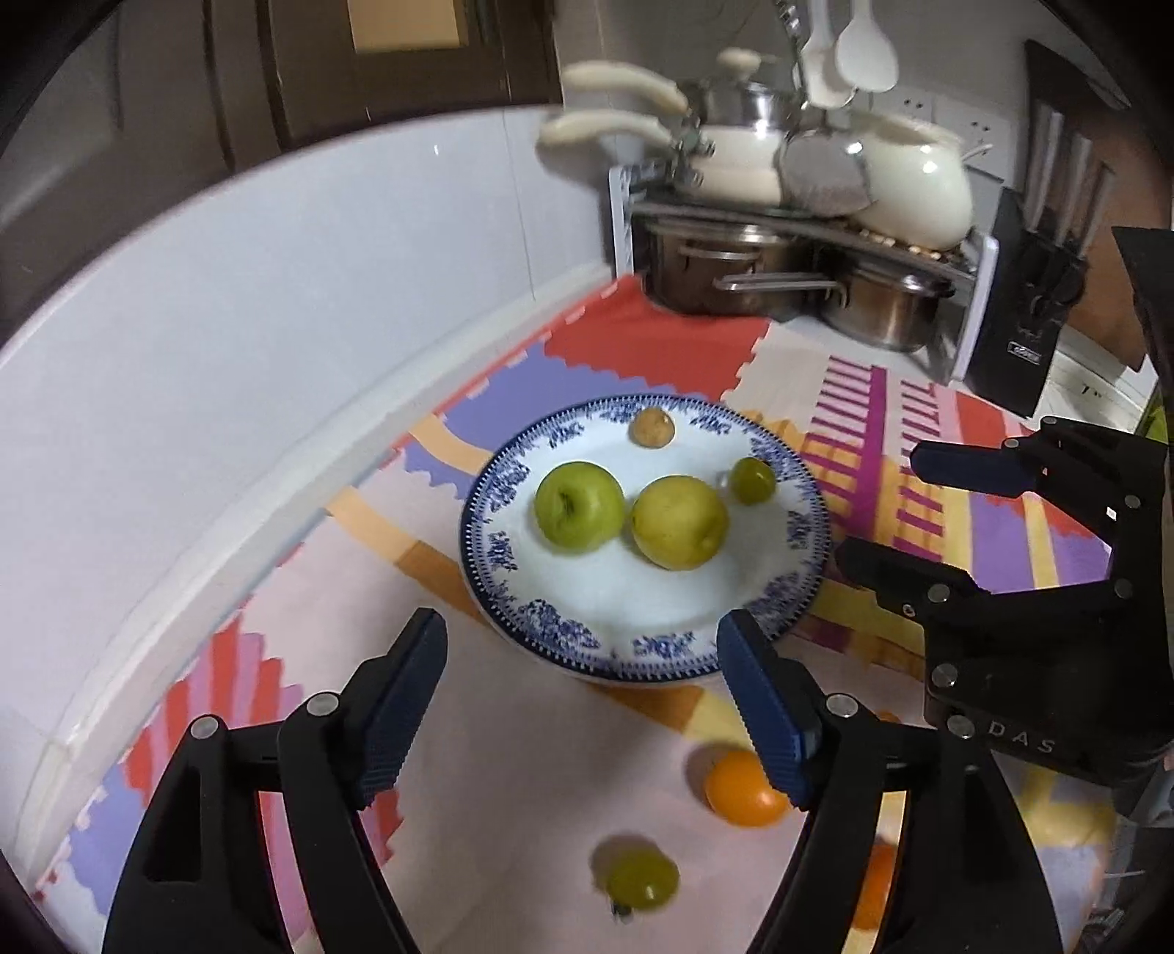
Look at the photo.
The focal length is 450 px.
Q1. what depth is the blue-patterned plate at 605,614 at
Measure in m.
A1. 0.224 m.

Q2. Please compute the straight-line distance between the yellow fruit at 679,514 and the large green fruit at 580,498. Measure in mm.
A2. 51 mm.

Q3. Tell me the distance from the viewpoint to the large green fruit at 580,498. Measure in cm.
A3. 23.0 cm.

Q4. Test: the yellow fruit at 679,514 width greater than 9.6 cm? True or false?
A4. False.

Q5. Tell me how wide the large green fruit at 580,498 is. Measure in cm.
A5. 4.6 cm.

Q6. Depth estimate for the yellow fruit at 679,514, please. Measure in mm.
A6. 215 mm.

